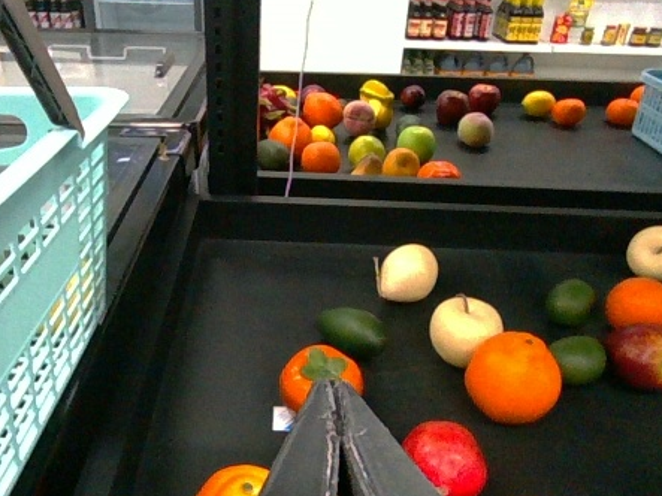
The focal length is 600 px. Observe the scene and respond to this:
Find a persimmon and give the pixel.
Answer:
(313, 371)

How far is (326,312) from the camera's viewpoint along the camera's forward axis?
0.748m

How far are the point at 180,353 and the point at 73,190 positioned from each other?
1.288 feet

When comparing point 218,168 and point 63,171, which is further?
point 218,168

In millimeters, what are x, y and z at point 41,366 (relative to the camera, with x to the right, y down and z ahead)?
(-187, 77, 366)

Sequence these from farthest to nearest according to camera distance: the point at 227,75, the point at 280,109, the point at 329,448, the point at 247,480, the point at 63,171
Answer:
1. the point at 280,109
2. the point at 227,75
3. the point at 247,480
4. the point at 63,171
5. the point at 329,448

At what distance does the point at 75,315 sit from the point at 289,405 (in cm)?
28.2

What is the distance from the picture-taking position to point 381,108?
1455mm

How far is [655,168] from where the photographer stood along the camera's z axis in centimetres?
141.2

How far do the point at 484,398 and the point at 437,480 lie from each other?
149 millimetres

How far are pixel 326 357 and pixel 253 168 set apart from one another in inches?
17.67

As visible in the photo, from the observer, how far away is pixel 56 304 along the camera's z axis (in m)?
0.379

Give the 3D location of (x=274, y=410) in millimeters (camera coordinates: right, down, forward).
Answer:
(-63, 179, 649)

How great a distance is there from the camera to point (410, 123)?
1.434 m

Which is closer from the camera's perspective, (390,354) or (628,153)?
(390,354)

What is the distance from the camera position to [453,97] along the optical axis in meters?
1.549

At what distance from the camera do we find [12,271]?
313 millimetres

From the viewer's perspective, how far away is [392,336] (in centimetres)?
78.3
